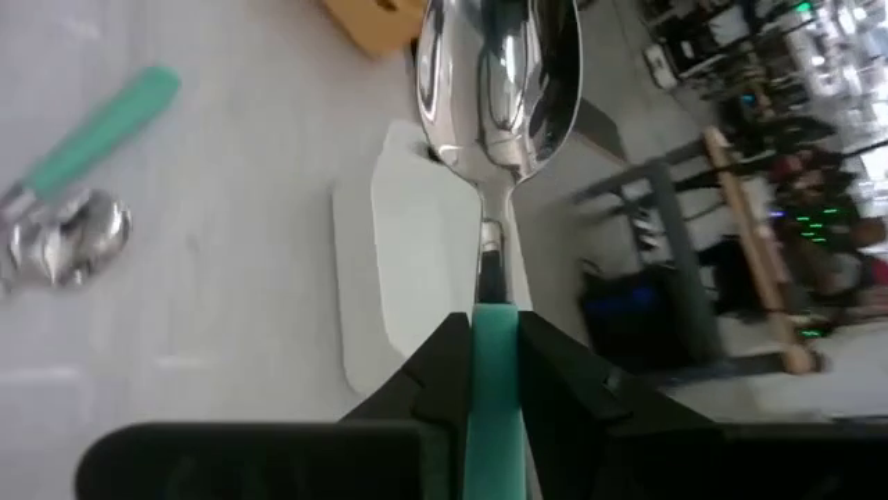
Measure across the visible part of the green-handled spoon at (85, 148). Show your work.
True span ≈ 1.9 cm
Opposite edges: (72, 133), (96, 161)
Apparent span = √((96 − 72)² + (161 − 133)²) = 37 px
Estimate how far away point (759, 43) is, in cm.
360.3
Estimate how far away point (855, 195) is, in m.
2.71
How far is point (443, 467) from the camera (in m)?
0.05
